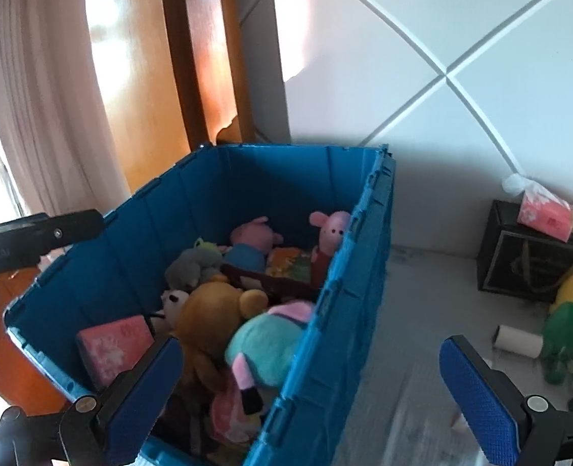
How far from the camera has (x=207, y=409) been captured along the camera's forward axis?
0.395 metres

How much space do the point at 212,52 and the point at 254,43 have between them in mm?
117

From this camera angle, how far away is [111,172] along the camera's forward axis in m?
1.150

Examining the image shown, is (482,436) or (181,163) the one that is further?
(181,163)

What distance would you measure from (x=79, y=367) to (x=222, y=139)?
0.559 m

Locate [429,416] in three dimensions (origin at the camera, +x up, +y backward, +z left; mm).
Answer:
(-299, -405, -229)

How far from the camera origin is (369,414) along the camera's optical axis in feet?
1.415

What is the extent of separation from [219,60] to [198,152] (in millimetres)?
207

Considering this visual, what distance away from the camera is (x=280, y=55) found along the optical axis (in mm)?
632

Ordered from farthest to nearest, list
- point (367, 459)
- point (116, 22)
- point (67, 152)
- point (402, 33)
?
point (67, 152) > point (116, 22) > point (402, 33) > point (367, 459)

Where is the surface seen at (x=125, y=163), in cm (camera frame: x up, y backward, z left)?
(20.8, -81.8, 47.8)

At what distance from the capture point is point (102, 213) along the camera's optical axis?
4.449 feet

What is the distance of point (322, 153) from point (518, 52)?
1.539ft

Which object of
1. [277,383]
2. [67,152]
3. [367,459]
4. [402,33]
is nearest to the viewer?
[277,383]

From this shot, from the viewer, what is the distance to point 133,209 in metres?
0.497

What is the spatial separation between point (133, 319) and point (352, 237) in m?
0.363

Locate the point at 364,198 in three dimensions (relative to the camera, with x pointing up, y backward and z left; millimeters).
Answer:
(44, -386, -99)

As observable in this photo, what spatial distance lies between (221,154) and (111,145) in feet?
2.245

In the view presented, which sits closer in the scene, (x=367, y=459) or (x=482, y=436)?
(x=482, y=436)

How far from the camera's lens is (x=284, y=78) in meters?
0.663

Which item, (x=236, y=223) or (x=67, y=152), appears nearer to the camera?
(x=236, y=223)

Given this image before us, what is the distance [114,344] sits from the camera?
390mm

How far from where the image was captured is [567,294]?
1.440 ft
